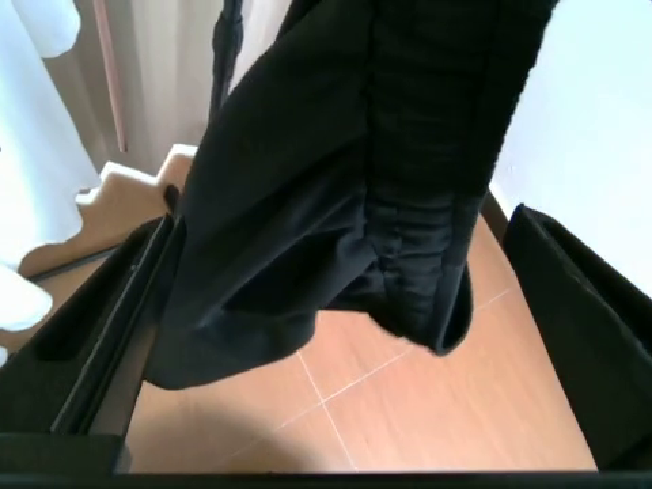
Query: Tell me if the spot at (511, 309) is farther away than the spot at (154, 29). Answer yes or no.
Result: Yes
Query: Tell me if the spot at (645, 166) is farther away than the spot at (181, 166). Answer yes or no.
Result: No
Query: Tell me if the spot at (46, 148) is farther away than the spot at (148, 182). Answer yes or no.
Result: No
